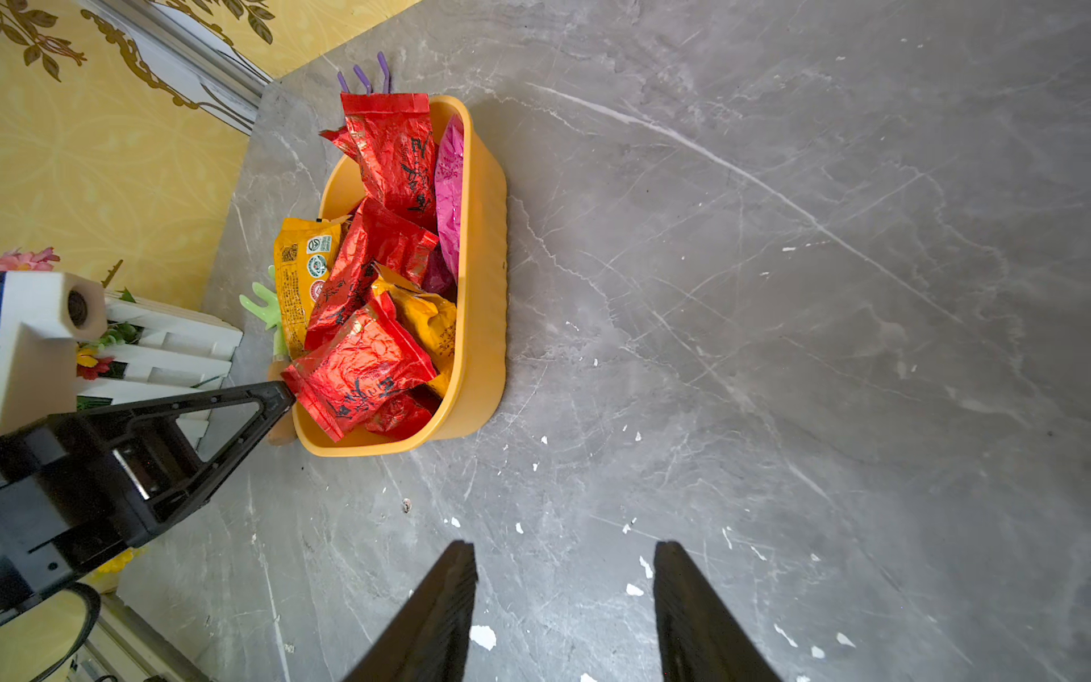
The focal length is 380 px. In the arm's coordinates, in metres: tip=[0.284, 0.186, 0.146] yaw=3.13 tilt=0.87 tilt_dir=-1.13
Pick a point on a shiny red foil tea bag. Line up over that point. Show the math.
Shiny red foil tea bag: at (384, 237)
Spot straight below the gripper: (671, 510)
Gap right in the image: about -0.157 m
Gap up in the image: about 0.155 m
Image right, in the arm's axes = (cos(yaw), sin(yaw)) = (cos(3.13), sin(3.13)) = (-1.000, 0.012)
Image up, in the arm's axes = (-sin(yaw), cos(yaw)) = (-0.012, -1.000)
Move = gap right * image right + gap up * image up = -0.157 * (-1.000, 0.012) + 0.155 * (-0.012, -1.000) = (0.155, -0.157) m
Goal = tip + move = (0.284, 0.186) + (0.155, -0.157) = (0.439, 0.029) m
Length of the move = sqrt(0.155^2 + (-0.157)^2) = 0.221 m
Already lined up (within 0.02 m)? 0.221 >= 0.02, so no
